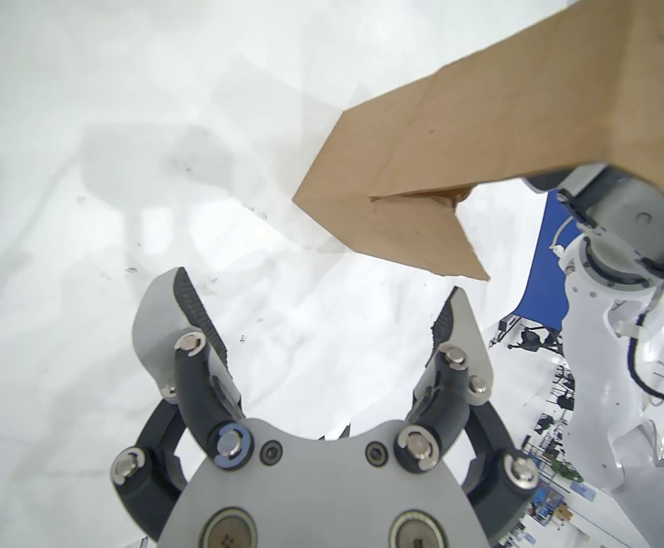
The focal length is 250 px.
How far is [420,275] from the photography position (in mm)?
291

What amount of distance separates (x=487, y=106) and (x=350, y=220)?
0.09 meters

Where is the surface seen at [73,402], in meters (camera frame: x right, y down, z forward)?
(-0.144, 0.070, 0.132)

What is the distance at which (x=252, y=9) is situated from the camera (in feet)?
0.43

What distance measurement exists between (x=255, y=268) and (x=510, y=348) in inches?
146.07

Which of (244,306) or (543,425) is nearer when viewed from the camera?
(244,306)

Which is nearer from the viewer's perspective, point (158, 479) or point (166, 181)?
point (158, 479)

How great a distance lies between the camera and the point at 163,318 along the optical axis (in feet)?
0.26

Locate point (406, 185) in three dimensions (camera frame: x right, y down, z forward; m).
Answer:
(0.034, -0.039, 0.101)

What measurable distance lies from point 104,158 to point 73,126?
1.8 cm

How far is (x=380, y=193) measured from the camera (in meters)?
0.11

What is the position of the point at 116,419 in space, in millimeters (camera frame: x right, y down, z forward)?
(-130, 87, 148)

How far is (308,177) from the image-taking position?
0.17 metres

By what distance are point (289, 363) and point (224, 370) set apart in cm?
13.7

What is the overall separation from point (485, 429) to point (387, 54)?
253 millimetres

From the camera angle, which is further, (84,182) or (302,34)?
(302,34)

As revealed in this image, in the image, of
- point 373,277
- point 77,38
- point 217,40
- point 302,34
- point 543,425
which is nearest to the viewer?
point 77,38

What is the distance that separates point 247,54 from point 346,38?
3.08 inches

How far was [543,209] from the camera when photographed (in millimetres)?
478

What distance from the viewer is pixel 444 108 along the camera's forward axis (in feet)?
0.34

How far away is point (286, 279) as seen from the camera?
0.629 ft

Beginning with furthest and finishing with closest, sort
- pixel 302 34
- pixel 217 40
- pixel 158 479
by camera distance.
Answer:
pixel 302 34 → pixel 217 40 → pixel 158 479

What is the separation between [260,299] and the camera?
18.4cm
